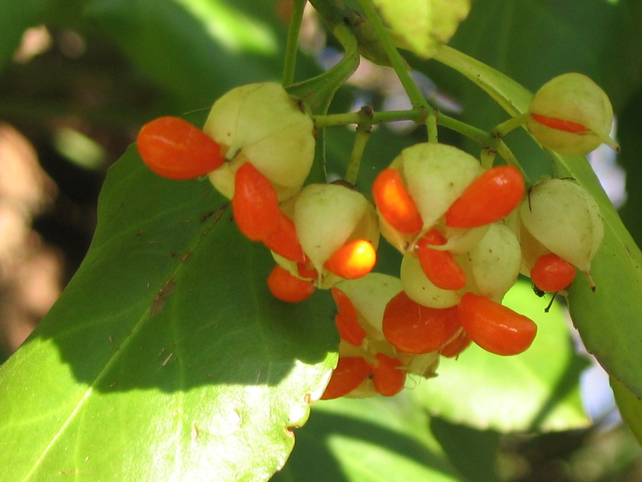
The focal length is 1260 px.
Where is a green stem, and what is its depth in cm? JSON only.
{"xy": [358, 149], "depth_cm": 11.5}
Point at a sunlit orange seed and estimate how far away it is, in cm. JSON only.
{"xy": [178, 149], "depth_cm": 10.3}
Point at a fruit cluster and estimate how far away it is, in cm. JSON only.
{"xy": [410, 212], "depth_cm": 10.3}
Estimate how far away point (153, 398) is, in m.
0.119
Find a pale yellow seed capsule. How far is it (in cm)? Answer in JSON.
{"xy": [262, 136], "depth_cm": 10.6}
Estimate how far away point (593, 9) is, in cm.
17.0
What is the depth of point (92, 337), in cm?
12.3
